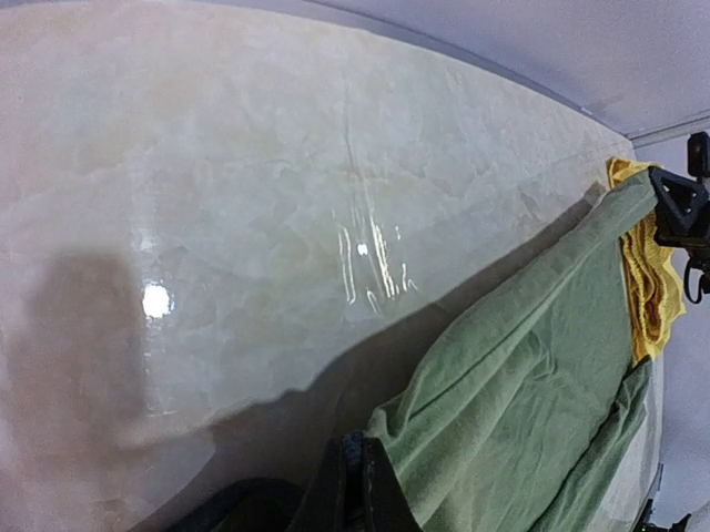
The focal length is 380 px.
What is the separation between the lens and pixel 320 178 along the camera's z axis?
0.16 metres

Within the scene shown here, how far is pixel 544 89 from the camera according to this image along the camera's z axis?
0.33 meters

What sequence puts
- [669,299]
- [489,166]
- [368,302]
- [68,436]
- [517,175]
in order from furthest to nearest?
[669,299], [517,175], [489,166], [368,302], [68,436]

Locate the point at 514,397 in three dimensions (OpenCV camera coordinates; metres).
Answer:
(0.105, 0.089, 0.219)

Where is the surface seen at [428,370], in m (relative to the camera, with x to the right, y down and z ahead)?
(0.034, 0.049, 0.161)

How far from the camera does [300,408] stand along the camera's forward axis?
0.466 feet

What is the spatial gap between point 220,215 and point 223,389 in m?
0.06

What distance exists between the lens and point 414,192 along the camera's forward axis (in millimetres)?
192

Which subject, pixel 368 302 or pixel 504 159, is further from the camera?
pixel 504 159

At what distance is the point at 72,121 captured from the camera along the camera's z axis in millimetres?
104

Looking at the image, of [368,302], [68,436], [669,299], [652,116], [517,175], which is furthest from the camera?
[652,116]

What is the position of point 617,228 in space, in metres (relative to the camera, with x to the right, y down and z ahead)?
(0.236, -0.028, 0.279)

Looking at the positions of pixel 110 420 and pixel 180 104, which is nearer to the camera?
pixel 110 420

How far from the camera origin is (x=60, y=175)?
0.10 metres

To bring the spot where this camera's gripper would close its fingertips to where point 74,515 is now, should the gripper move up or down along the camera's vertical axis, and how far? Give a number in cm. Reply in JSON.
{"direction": "down", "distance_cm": 3.7}

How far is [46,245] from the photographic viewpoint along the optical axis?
3.82 inches

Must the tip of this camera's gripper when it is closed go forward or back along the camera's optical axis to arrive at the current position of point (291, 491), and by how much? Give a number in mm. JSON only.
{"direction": "back", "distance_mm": 26}

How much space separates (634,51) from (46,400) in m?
0.49

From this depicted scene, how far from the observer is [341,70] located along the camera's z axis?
0.18m

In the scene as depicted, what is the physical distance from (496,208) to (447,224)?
0.05m

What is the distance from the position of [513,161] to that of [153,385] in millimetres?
264

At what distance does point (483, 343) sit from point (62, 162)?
0.656ft

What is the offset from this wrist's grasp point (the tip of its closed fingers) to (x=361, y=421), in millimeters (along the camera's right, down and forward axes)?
(4, 19, 64)

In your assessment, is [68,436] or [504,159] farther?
[504,159]

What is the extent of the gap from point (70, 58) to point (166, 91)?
1.75 inches

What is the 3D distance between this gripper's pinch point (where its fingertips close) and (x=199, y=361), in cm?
6.5

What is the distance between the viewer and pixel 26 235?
9.3 centimetres
